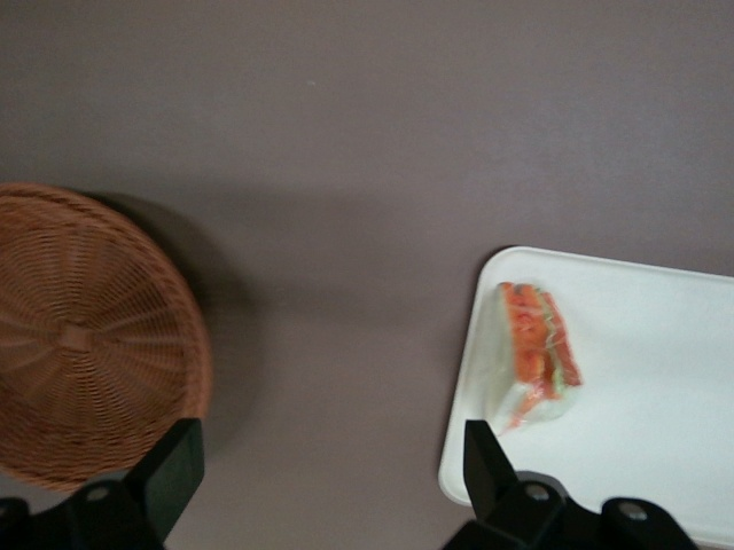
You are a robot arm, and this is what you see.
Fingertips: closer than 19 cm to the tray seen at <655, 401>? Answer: no
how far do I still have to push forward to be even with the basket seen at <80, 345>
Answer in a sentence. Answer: I'd say 26.2 cm.
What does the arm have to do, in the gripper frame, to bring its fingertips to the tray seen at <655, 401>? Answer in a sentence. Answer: Move the gripper 28.1 cm right, 10.1 cm down and 23.5 cm forward.
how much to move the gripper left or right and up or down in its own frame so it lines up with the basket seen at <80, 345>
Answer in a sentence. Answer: You'd move 26.8 cm left and 5.4 cm down.
